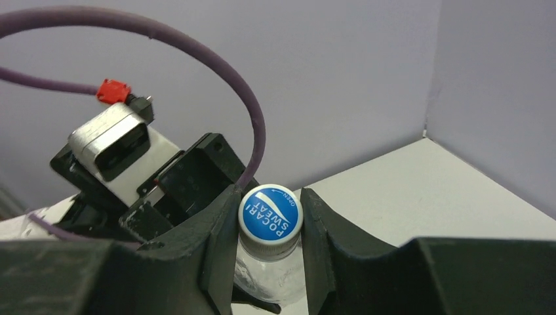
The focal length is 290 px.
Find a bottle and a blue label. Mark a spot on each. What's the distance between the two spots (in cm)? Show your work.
Bottle: pixel (269, 275), depth: about 17.1 cm
Blue label: pixel (271, 212), depth: about 12.6 cm
Gap in the image plane: about 4.6 cm
Depth gap = 17.1 - 12.6 = 4.5 cm
Straight-line distance = sqrt(gap in the image plane^2 + depth gap^2) = sqrt(4.6^2 + 4.5^2) = 6.4 cm
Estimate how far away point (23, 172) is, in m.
0.55
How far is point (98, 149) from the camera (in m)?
0.17
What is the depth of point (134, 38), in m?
0.49
